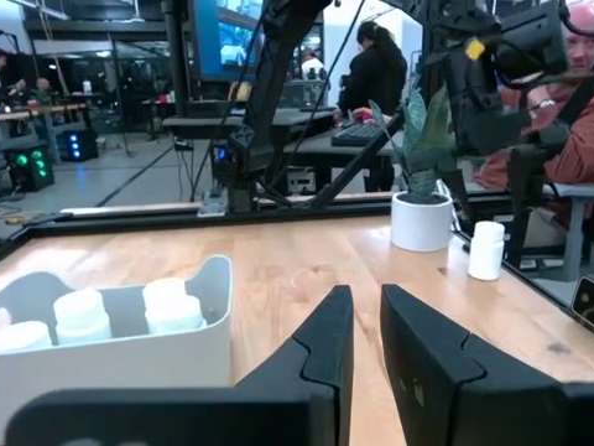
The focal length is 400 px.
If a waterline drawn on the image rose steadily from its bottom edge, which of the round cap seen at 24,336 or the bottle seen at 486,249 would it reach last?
the bottle
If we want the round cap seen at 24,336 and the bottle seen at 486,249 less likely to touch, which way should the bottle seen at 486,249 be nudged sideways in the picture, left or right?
right
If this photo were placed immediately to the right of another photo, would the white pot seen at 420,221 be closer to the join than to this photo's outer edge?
no
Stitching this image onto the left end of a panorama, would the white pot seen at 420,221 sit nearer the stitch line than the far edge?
yes
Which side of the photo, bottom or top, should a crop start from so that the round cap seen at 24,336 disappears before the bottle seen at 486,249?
bottom
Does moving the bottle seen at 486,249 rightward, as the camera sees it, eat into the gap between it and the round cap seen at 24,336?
no
